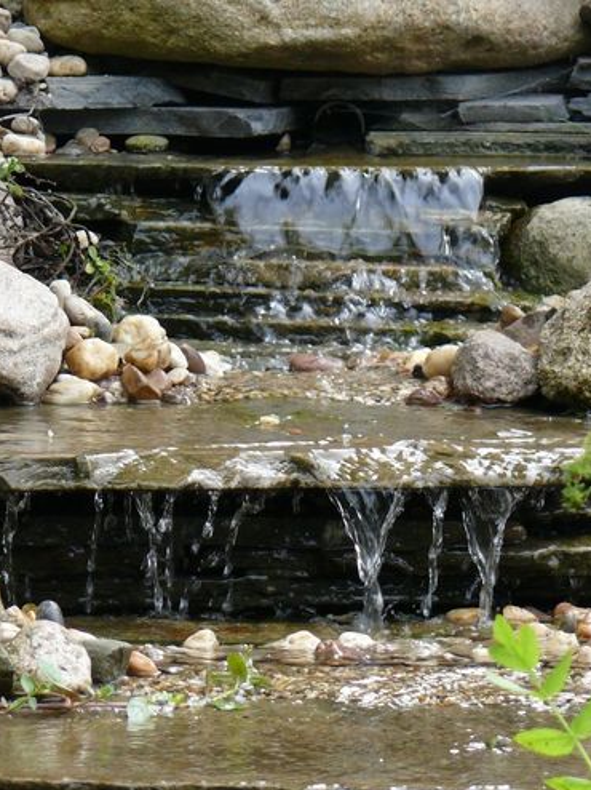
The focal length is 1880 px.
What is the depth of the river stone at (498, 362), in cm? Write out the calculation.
Opposite edges: (450, 369), (536, 369)
Actual size ≈ 28.4 cm
Size in pixels = 536 - 450 = 86 px
Depth = focal length × actual size / size in pixels = 1880 × 28.4 / 86 = 620.8 cm
